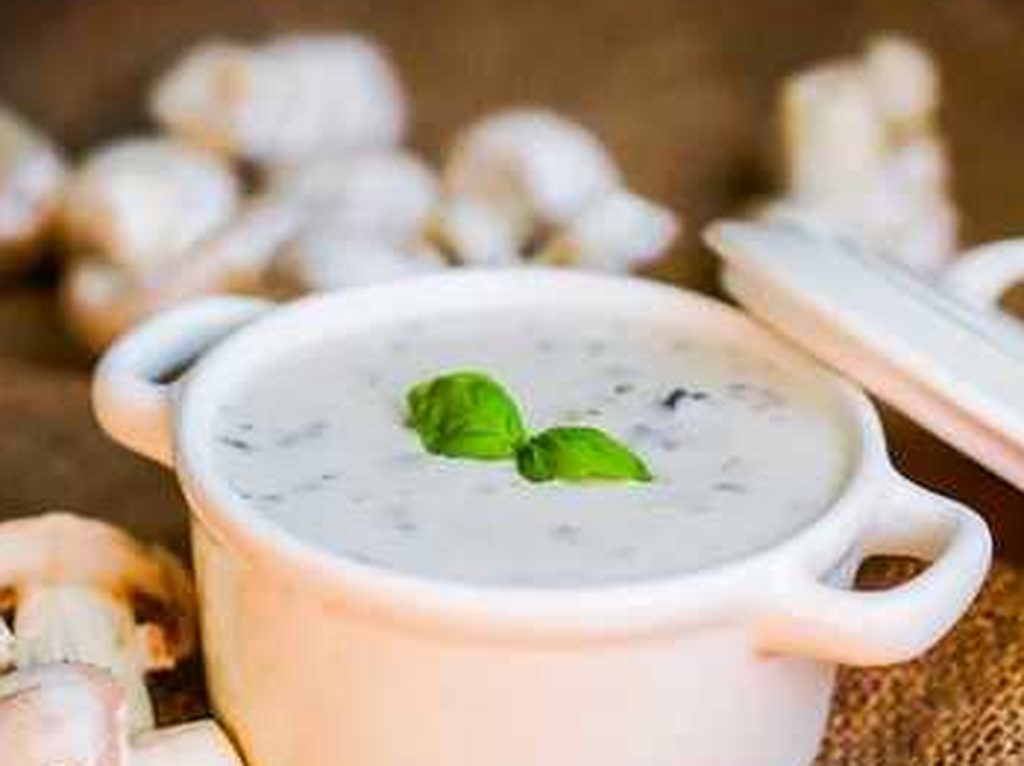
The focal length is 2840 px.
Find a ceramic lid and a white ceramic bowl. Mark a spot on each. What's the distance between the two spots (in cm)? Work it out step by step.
Ceramic lid: at (1004, 385), depth ≈ 45.3 cm
White ceramic bowl: at (526, 664), depth ≈ 40.2 cm
Offset in the image plane ≈ 8.6 cm
Depth offset = 45.3 - 40.2 = 5.1 cm
Total distance = √(offset in the image plane² + depth offset²) = √(8.6² + 5.1²) = 10.0 cm
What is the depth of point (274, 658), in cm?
42.3
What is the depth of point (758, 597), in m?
0.408
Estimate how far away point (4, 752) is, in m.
0.416
